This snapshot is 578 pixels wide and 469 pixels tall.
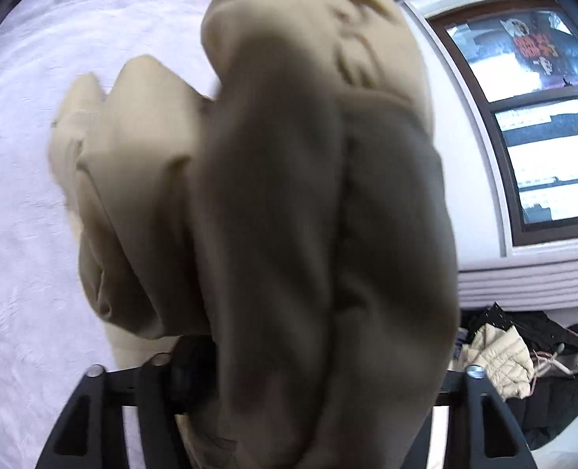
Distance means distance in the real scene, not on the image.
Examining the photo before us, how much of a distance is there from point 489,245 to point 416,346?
121.2 centimetres

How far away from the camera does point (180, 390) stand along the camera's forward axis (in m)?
0.063

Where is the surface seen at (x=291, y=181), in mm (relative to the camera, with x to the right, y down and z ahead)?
(1, -12, 53)

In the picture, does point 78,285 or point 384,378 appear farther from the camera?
point 78,285

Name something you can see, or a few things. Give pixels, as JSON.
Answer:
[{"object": "beige coat", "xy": [284, 216]}]

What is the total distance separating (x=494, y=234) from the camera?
83.2 cm

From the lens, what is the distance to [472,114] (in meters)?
0.787

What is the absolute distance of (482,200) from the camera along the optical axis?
0.849 meters

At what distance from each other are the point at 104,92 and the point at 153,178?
0.312m

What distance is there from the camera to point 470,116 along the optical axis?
0.797 meters

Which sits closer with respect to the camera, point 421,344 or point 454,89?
point 421,344

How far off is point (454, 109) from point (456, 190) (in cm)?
39.8

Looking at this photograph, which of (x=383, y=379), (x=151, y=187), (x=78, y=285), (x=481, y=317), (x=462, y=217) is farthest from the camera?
(x=462, y=217)

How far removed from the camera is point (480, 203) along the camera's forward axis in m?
0.858

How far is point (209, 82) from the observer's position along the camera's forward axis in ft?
1.009

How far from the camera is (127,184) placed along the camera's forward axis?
67 mm

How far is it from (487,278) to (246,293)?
125.4 cm

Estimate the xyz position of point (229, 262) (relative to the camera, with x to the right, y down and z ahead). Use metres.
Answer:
(-0.014, 0.007, 0.056)
